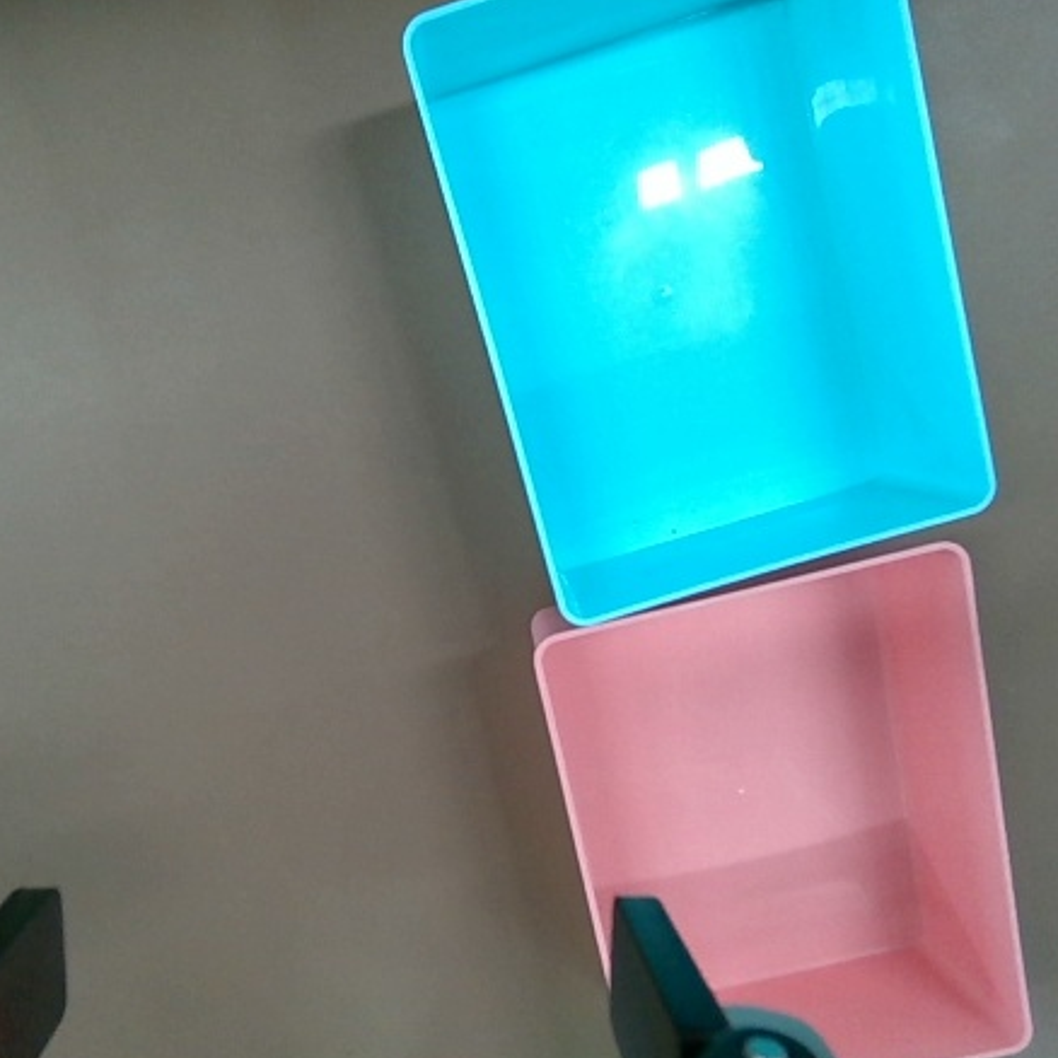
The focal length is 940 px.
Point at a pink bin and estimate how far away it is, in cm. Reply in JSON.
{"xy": [779, 759], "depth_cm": 62.1}
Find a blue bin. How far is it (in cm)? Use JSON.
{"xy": [694, 192], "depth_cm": 55.9}
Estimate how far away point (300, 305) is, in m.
0.572
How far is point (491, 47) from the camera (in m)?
0.499
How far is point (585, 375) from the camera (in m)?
0.580
